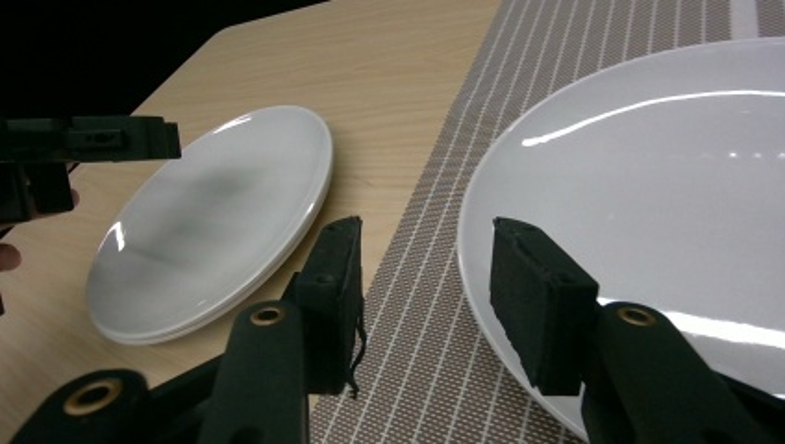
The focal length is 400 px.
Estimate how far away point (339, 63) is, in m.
0.39
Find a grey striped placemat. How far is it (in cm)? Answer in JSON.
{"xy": [443, 394], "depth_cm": 16.4}
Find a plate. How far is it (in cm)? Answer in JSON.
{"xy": [213, 221], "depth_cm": 30.4}
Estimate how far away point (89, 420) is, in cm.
5.3
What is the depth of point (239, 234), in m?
0.28
